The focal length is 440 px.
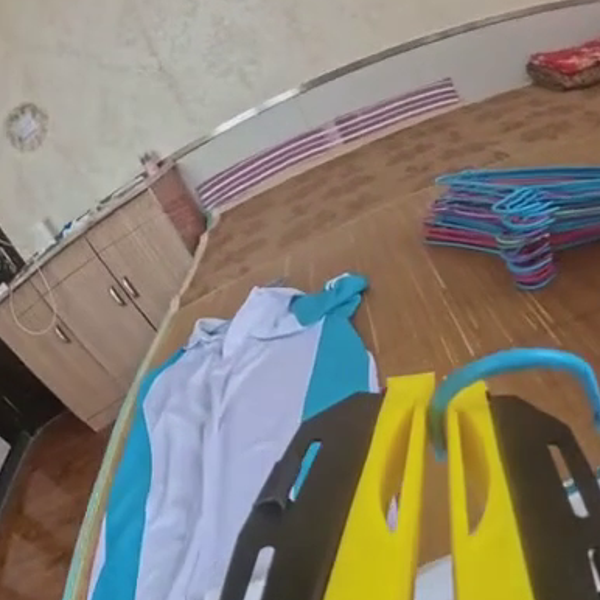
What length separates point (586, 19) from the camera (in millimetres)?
1585

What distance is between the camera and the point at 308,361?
711 millimetres

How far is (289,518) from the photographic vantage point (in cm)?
7.8

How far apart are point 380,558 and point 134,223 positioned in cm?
185.4

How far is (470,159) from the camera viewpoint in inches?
47.21

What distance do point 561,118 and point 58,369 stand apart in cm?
236.8

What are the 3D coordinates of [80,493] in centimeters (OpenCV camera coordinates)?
(-112.7, 86.0, 193.5)

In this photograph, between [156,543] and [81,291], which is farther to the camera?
[81,291]

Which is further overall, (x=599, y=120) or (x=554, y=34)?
(x=554, y=34)

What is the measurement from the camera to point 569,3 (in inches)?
61.99

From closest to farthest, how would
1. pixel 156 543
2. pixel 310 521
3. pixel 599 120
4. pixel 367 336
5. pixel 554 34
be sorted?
pixel 310 521
pixel 156 543
pixel 367 336
pixel 599 120
pixel 554 34

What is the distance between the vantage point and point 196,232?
6.463 feet

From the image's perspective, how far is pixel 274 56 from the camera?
1.820m

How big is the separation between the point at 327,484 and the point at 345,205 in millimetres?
1280

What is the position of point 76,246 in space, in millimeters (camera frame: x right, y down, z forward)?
(-947, -243, 1796)

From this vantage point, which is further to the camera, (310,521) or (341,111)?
(341,111)

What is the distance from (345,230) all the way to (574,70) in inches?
48.15

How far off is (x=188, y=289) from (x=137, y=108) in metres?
1.065

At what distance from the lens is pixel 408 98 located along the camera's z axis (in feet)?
6.030

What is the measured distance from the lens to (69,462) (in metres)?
2.252

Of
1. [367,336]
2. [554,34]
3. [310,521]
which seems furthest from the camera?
[554,34]

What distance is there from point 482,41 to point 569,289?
1700 millimetres

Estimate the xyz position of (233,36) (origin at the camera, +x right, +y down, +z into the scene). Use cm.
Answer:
(-34.9, -113.0, 178.3)
